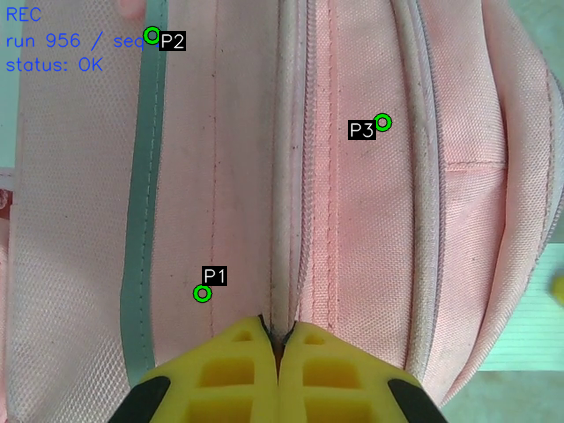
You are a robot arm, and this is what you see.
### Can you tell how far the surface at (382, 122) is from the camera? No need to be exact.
Approx. 0.11 m.

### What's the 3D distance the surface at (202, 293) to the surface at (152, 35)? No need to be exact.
Approx. 0.08 m.

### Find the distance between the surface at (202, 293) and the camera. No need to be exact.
Approx. 0.10 m.

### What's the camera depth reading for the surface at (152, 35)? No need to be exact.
Approx. 0.10 m.

